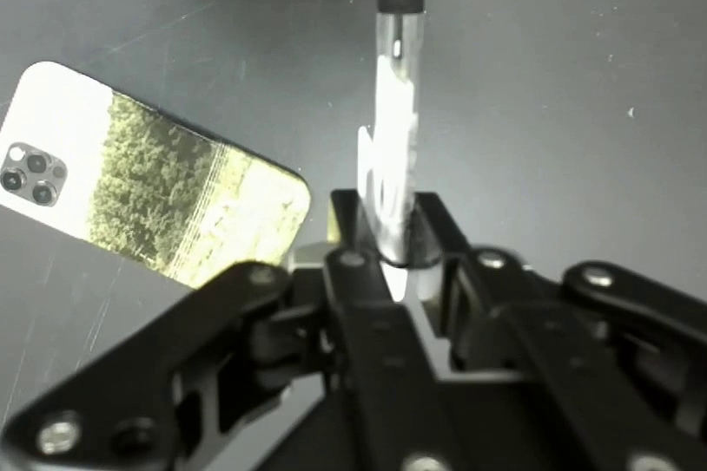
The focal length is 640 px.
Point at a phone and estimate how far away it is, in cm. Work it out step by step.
Pixel: (107, 170)
Edges: (117, 253), (176, 117)
Size in pixels = √((176 - 117)² + (253 - 117)²) = 148 px
Physical size ≈ 7.5 cm
Depth = focal length × physical size / size in pixels = 640 × 7.5 / 148 = 32.4 cm
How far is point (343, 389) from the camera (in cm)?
9.4
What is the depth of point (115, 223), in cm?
31.5
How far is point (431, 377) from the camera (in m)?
0.09
